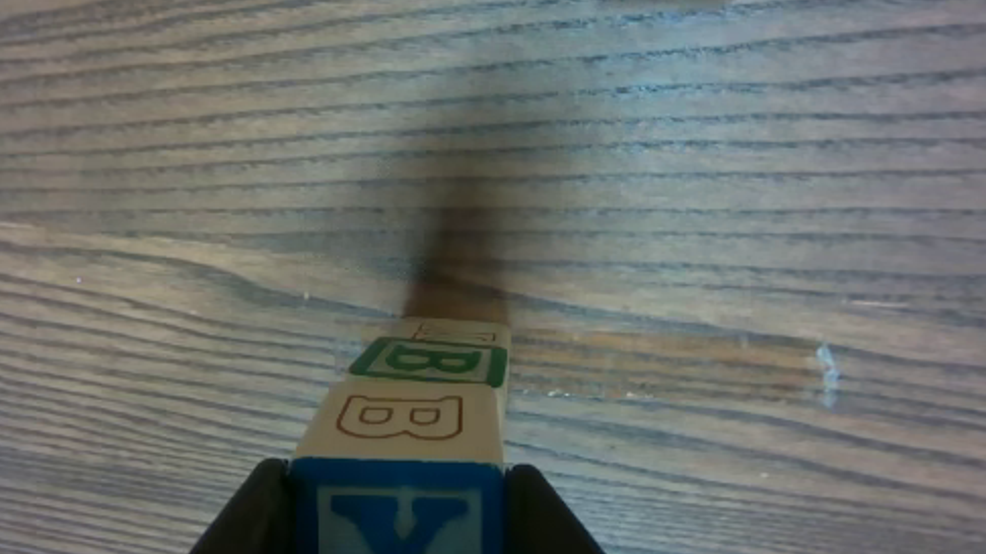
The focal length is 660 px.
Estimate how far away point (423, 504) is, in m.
0.086
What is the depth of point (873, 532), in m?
0.169
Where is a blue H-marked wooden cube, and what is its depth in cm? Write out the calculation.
Pixel: (400, 516)
Endpoints: (299, 541), (500, 541)
Apparent span = 500 - 299 = 201 px
True span ≈ 2.6 cm
Depth = focal length * true span / apparent span = 660 * 2.6 / 201 = 8.5 cm
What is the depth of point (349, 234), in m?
0.181
